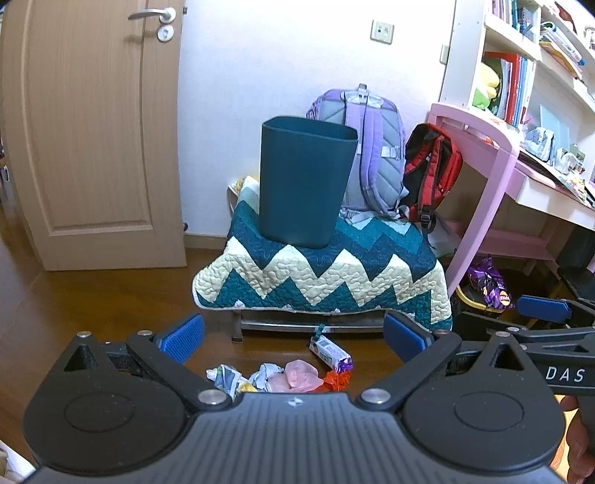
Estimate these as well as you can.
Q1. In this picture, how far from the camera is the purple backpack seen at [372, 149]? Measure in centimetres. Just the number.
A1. 82.9

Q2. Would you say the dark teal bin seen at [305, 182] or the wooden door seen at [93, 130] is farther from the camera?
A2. wooden door

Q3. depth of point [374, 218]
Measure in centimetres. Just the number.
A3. 88.7

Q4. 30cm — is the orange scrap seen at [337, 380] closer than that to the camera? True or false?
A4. False.

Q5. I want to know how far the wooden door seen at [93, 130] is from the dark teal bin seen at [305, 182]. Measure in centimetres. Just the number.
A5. 76.2

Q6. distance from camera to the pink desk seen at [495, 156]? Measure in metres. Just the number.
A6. 0.596

